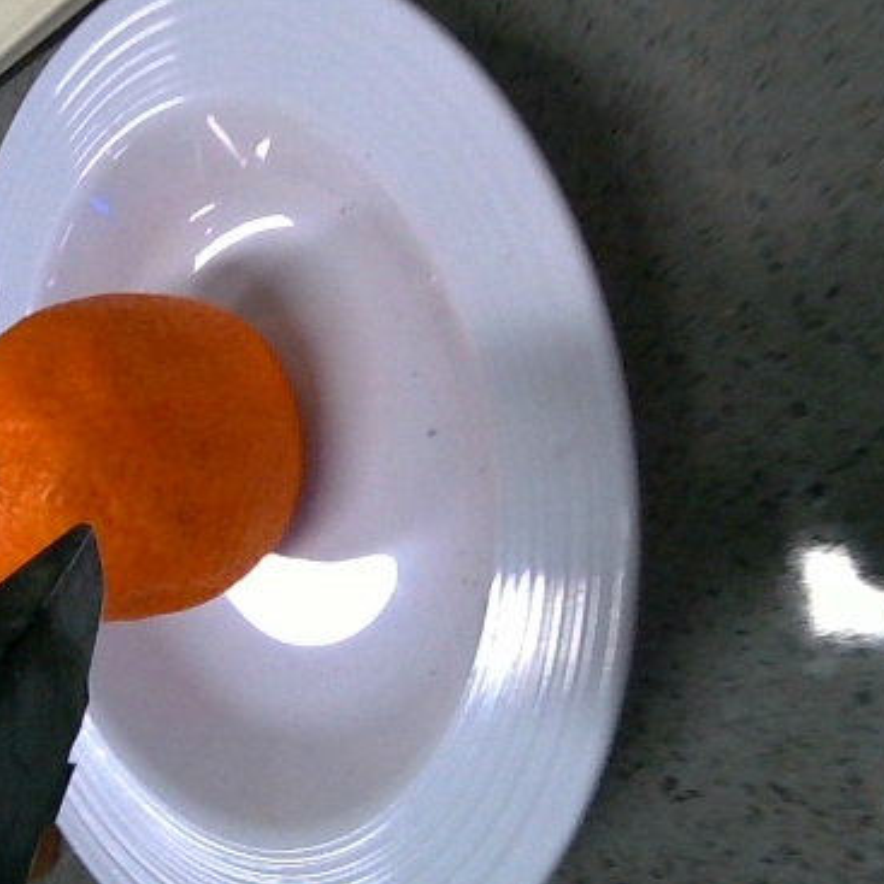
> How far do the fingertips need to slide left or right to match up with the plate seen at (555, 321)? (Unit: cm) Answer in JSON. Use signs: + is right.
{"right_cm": 1.7}
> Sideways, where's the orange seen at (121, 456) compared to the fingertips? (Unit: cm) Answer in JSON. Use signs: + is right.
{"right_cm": -5.9}
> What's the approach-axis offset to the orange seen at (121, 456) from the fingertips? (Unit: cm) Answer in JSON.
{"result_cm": 6.6}
